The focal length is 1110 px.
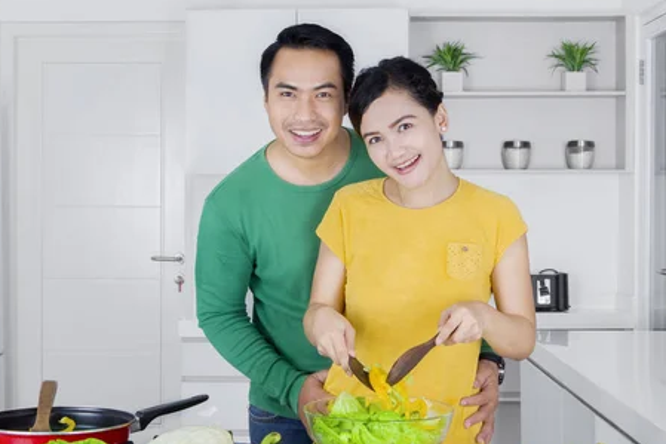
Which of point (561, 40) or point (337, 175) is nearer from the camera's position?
point (337, 175)

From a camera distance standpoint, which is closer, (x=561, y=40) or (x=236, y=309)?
(x=236, y=309)

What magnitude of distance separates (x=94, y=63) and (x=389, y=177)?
341 cm

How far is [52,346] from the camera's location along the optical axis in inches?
213

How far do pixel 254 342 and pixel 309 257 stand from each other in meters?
0.22

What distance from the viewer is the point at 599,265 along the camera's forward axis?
542cm

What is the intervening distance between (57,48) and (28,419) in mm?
3807

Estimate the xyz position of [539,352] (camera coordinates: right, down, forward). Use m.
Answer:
(0.65, 0.41, 3.53)

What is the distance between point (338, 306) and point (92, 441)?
0.82 m

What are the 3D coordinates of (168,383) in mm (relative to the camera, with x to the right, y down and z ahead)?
(-801, 786, 5408)

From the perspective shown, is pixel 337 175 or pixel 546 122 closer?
pixel 337 175

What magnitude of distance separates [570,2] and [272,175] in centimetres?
332

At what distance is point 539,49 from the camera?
5416 mm

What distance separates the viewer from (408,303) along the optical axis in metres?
2.19

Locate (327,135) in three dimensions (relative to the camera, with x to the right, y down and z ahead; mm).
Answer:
(-12, -178, 2316)

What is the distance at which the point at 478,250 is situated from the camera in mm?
2160

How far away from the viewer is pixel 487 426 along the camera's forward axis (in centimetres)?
226

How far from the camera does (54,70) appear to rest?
543 centimetres

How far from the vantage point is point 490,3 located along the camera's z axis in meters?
5.32

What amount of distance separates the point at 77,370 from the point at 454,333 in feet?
12.4

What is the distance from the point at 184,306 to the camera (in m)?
5.33
